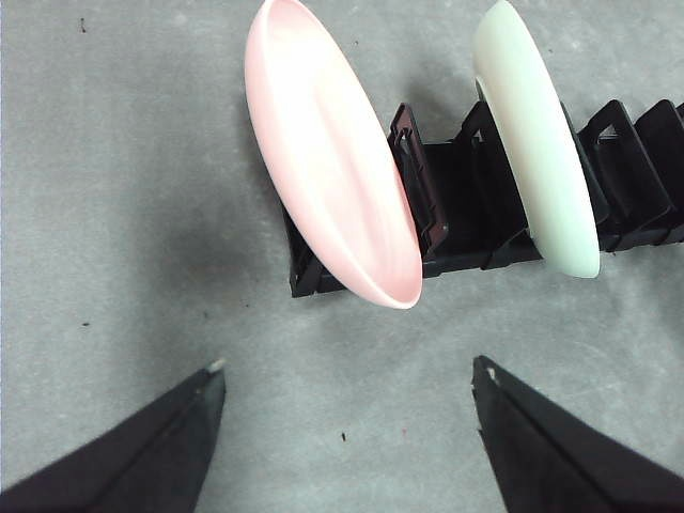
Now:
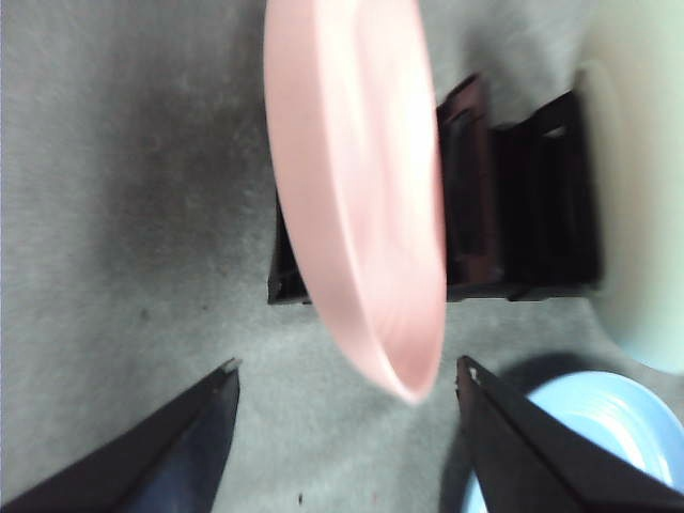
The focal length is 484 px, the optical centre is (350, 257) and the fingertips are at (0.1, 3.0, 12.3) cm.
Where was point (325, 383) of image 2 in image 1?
[347, 348]
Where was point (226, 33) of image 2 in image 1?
[231, 122]
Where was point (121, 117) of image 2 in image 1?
[169, 188]
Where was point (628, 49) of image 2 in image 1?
[485, 61]
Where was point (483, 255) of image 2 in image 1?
[435, 223]
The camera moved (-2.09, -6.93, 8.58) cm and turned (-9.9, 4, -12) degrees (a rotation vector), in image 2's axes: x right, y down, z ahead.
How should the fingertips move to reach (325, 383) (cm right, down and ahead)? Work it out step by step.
Same point in image 1: (347, 348)
Lens distortion: small
Without the rotation = (347, 348) rotated by (9.9, -4, 12) degrees = (304, 258)
Shift in y = 258 - 383 = -125 px
Pixels from centre = 258 - 257 = 1 px
Depth = (focal length * move down - pixels from centre * move ahead) / shift = (484 * (-6.93) - 1 * 8.58) / (-125) = (-3354.12 - 8.58) / (-125) = -3362.7 / (-125) = 26.9 cm
Right of the camera = (x - centre x) * depth / focal length = (325 - 350) * 26.9 / 484 = -1.4 cm
Down from the camera = (y - centre y) * depth / focal length = (383 - 257) * 26.9 / 484 = 7.0 cm
Offset = (right, down, depth) - fingertips = (-1.4, 7.0, 26.9) - (0.1, 3.0, 12.3) = (-1.5, 4.0, 14.6) cm
Is that point where the fingertips would close? no
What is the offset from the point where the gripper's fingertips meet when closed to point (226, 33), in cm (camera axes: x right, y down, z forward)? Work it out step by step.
Same point in image 1: (231, 122)
Lens distortion: small
Without the rotation = (231, 122) rotated by (9.9, -4, 12) degrees = (228, -5)
Shift in y = -5 - 33 = -38 px
Pixels from centre = -5 - 257 = -262 px
Depth = (focal length * move down - pixels from centre * move ahead) / shift = (484 * (-6.93) - (-262) * 8.58) / (-38) = (-3354.12 - (-2247.96)) / (-38) = -1106.16 / (-38) = 29.1 cm
Right of the camera ≈ -7.5 cm
Down from the camera ≈ -13.3 cm
Offset = (right, down, depth) - fingertips = (-7.5, -13.3, 29.1) - (0.1, 3.0, 12.3) = (-7.6, -16.3, 16.8) cm
Is that point where the fingertips would close? no
